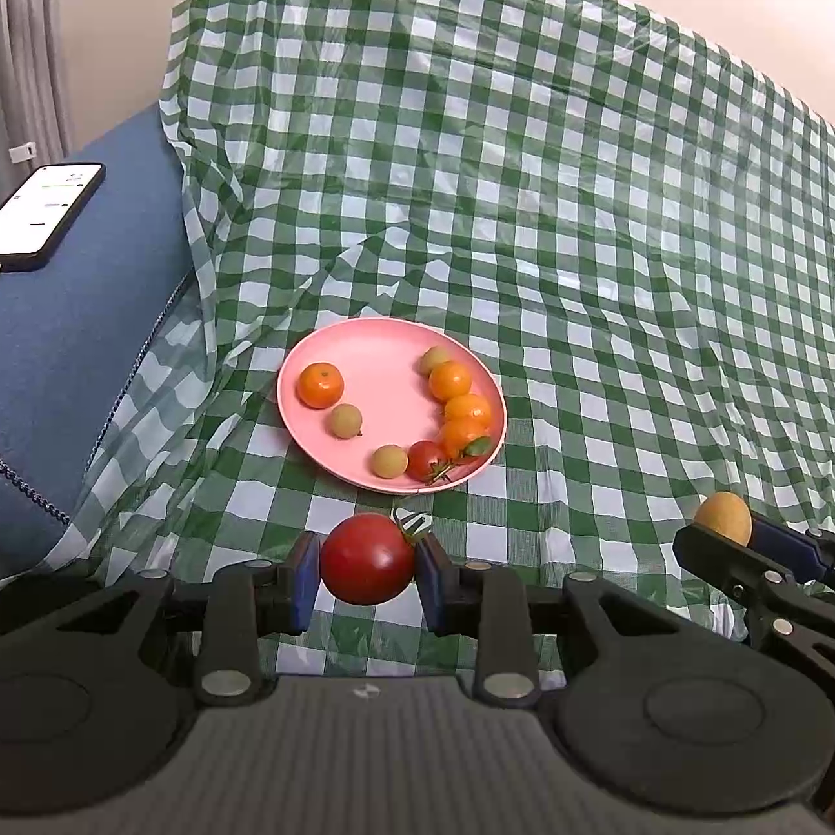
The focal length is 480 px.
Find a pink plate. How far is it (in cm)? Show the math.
Pixel: (377, 352)
Edge pixels: (279, 405), (504, 405)
Apparent span = 504 − 279 = 225 px
Real span ≈ 19.5 cm
Depth = focal length × real span / apparent span = 480 × 19.5 / 225 = 41.6 cm
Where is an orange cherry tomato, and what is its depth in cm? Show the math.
Pixel: (319, 384)
Edge pixels: (297, 385), (344, 385)
Apparent span = 344 − 297 = 47 px
Real span ≈ 3.9 cm
Depth = focal length × real span / apparent span = 480 × 3.9 / 47 = 39.8 cm
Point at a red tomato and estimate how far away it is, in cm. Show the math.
Pixel: (366, 562)
Edge pixels: (325, 586), (404, 536)
Apparent span = √((404 − 325)² + (586 − 536)²) = 93 px
Real span ≈ 2.7 cm
Depth = focal length × real span / apparent span = 480 × 2.7 / 93 = 13.9 cm
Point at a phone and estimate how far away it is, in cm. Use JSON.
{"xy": [29, 224], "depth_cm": 26.7}
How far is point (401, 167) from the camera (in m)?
0.587
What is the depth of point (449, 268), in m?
0.569
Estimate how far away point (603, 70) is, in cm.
50.3
